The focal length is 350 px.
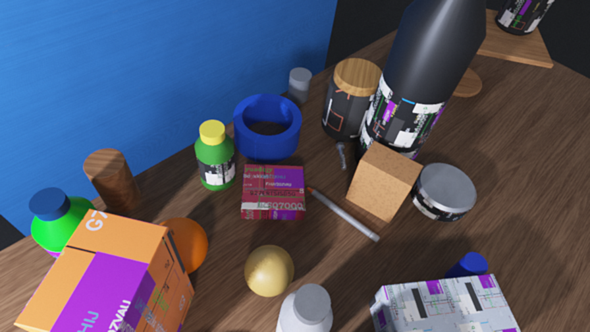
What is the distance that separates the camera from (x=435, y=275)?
17.67 inches

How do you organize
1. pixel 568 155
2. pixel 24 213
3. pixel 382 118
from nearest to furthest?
pixel 382 118, pixel 568 155, pixel 24 213

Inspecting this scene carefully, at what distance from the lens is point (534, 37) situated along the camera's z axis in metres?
0.610

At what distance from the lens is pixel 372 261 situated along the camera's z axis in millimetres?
452

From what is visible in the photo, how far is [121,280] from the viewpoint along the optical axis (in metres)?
0.251

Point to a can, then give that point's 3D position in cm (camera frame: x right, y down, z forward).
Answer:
(443, 192), at (20.4, 3.7, 48.6)

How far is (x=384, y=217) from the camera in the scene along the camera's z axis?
484 mm

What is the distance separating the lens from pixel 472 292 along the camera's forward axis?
1.236 feet

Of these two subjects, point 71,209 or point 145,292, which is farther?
point 71,209

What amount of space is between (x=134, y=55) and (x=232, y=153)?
0.455 metres

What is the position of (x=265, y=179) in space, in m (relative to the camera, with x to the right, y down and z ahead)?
(-0.041, 0.018, 0.480)

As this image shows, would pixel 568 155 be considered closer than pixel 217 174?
No

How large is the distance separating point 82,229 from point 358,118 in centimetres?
37.9

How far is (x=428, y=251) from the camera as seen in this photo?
469mm

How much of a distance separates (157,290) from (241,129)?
0.268 metres

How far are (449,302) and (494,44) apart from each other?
0.439 metres

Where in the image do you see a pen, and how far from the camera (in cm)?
[344, 215], 48.1 cm

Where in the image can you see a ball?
[268, 271]

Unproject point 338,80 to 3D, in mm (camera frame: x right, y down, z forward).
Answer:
(61, -120, 493)

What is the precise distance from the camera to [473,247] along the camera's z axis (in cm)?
47.9
